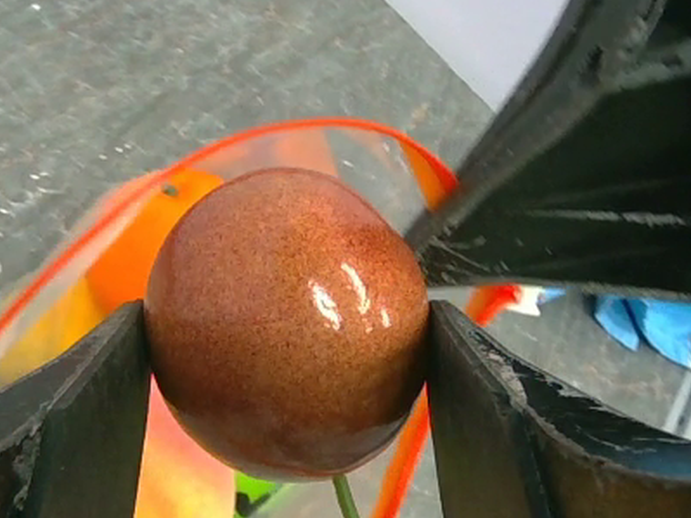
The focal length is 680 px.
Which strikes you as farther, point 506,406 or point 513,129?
point 513,129

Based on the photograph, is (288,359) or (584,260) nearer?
(288,359)

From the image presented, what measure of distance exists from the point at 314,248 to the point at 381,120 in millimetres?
490

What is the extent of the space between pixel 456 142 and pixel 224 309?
21.45 inches

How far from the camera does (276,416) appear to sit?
11.9 cm

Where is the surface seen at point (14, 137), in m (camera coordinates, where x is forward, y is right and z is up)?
(0.395, -0.201, 0.074)

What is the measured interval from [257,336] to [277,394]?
0.011 meters

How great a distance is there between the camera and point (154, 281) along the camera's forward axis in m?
0.128

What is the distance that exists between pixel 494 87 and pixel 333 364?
65.3 cm

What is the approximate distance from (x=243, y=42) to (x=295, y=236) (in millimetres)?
474

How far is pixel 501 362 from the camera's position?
110 millimetres

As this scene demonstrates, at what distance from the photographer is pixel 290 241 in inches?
4.80

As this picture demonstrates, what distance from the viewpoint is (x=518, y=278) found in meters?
0.181

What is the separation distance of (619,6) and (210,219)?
87 mm

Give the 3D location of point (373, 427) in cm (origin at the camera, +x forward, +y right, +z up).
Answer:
(12.6, 0.5, -3.1)

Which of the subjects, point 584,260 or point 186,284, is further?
point 584,260

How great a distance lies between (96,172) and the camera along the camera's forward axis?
0.413 m

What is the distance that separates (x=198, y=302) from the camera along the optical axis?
0.393ft

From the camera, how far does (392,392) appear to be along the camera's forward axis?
0.126m

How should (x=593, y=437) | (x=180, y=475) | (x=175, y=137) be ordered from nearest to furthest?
(x=593, y=437) < (x=180, y=475) < (x=175, y=137)

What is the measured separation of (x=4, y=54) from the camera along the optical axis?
423 millimetres

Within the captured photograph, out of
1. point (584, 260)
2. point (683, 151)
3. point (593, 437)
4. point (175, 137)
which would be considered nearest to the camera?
point (593, 437)

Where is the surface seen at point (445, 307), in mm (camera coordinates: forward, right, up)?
(141, 20, -10)
